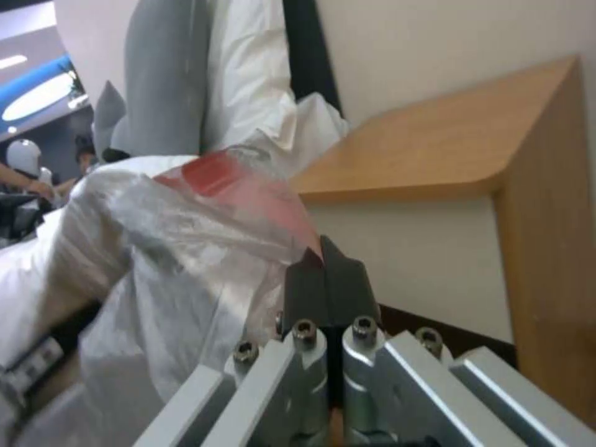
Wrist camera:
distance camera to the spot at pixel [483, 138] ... 35.3 centimetres
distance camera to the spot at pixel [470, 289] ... 36.0 centimetres
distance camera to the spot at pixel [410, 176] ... 36.3 centimetres
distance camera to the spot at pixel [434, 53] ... 60.4 centimetres
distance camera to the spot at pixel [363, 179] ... 42.7 centimetres
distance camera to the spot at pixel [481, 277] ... 34.2 centimetres
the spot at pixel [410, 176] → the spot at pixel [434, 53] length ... 35.2 centimetres
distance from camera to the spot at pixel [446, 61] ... 59.2 centimetres
